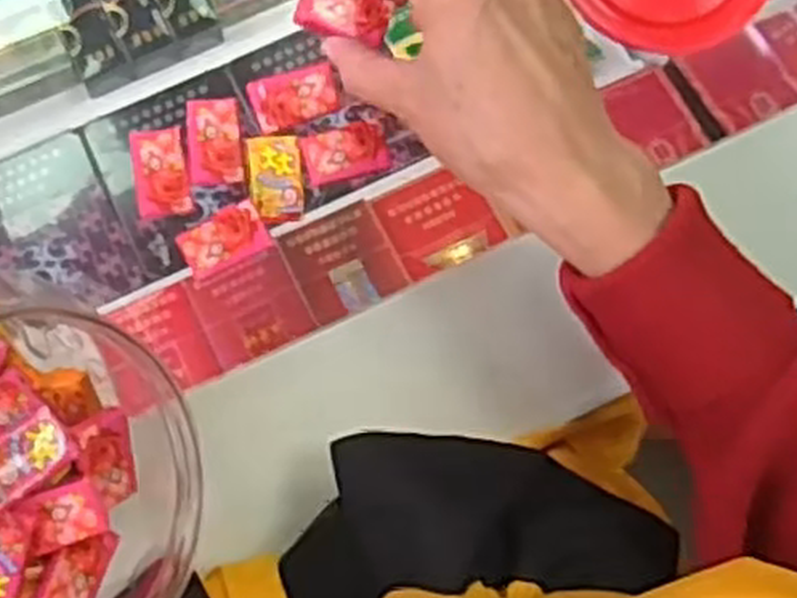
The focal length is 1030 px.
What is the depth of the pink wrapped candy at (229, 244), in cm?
42.3
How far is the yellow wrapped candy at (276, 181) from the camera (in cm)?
43.0
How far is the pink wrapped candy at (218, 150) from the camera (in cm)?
43.2
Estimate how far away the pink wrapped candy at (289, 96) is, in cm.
43.8
